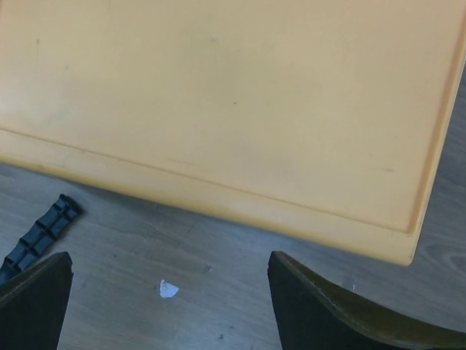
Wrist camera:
Input: Give me the side offset to the white scrap at 167,289, measured from the fingertips.
Output: left by 0.8 cm
Input: What's the approach distance from the fingertips to the white scrap at 167,289?
[A] 1.7 cm
[B] 0.8 cm
[C] 8.0 cm
[D] 3.7 cm
Output: [C]
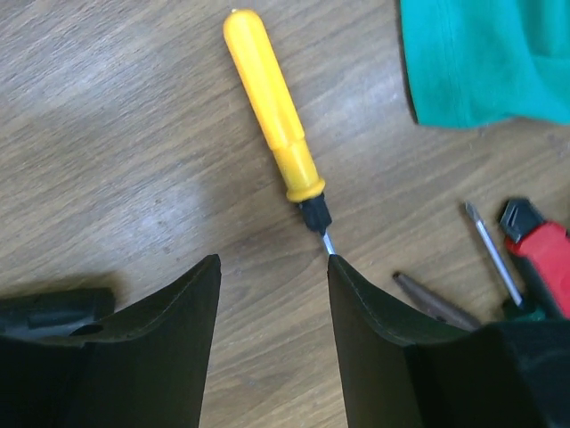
Input: Give me the side offset to the yellow-handled screwdriver at 246,36, measured from the fingertips.
Output: left by 1.0 cm
Input: What's the approach distance from the fingertips to the yellow-handled screwdriver at 246,36?
[A] 2.8 cm
[B] 1.9 cm
[C] 4.1 cm
[D] 6.1 cm
Output: [D]
